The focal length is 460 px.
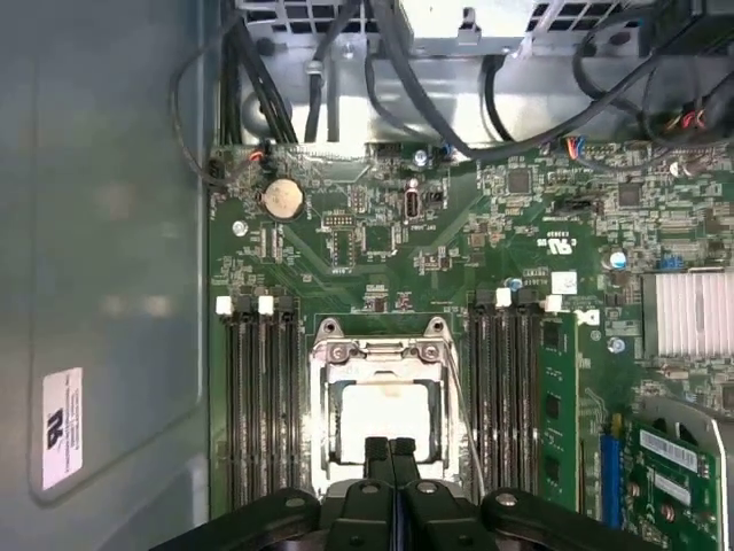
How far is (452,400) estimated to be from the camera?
0.231 meters

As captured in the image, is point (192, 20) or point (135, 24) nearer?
point (135, 24)

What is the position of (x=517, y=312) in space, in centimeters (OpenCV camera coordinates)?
(7.7, 1.6, 22.9)

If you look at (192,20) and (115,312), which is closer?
(115,312)

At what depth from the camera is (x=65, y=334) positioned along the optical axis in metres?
0.127

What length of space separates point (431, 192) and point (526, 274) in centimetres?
6.5

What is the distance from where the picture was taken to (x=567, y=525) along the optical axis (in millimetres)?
96

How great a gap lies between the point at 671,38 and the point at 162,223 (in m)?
0.220

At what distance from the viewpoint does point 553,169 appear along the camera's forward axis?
238 mm

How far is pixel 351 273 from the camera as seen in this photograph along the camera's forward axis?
0.236m

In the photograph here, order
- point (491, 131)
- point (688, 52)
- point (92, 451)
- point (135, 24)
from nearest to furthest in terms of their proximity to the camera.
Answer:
1. point (92, 451)
2. point (135, 24)
3. point (688, 52)
4. point (491, 131)

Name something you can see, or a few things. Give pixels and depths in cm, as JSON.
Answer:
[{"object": "cpu cover", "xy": [384, 355], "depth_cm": 22.9}, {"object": "pale cpu", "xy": [384, 417], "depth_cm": 22.5}]

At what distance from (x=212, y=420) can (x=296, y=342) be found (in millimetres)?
59

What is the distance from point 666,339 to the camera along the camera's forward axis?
0.224 m

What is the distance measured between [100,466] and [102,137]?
0.105 m

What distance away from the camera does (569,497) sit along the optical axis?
0.203 m

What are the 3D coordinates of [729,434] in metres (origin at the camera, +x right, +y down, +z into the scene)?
(0.135, 0.057, 0.166)

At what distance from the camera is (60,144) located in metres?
0.122
